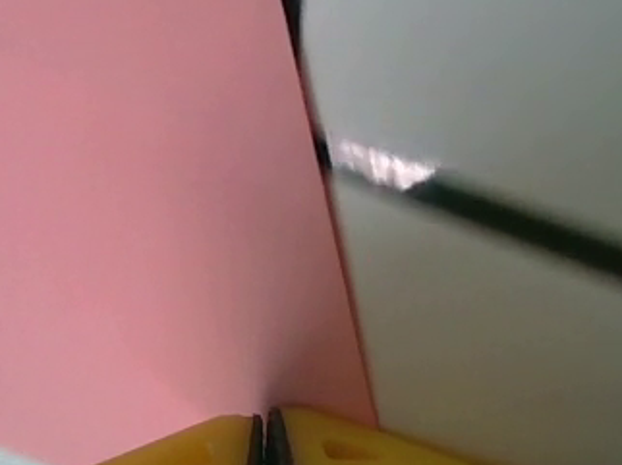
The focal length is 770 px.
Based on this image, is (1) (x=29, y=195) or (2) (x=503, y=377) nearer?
(2) (x=503, y=377)

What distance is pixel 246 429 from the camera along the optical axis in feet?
0.278

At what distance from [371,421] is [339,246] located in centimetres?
2.1

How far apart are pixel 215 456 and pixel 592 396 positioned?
3.6cm

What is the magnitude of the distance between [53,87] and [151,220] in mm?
22

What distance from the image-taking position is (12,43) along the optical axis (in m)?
0.096

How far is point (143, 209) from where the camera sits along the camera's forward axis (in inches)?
3.71

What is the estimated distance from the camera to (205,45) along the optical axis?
7.8 cm

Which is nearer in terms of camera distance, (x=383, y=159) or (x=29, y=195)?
(x=383, y=159)

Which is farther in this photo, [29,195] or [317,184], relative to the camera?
[29,195]

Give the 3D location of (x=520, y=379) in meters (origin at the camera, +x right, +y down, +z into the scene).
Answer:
(0.019, 0.013, 0.073)

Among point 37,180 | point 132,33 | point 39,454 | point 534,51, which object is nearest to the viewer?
point 534,51

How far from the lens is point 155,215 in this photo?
0.093 meters

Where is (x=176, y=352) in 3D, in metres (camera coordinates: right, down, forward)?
(-0.018, 0.016, 0.102)

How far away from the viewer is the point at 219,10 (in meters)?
0.075

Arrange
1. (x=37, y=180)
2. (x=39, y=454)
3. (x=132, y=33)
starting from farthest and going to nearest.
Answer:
1. (x=39, y=454)
2. (x=37, y=180)
3. (x=132, y=33)

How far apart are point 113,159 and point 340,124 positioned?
0.115 feet

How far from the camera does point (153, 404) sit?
11.0 centimetres

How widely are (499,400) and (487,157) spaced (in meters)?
0.024

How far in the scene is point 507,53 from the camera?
0.200 ft

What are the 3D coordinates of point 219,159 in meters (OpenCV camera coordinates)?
(-0.010, -0.008, 0.083)

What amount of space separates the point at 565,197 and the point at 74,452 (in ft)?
0.323

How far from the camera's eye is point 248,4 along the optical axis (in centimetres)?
7.3
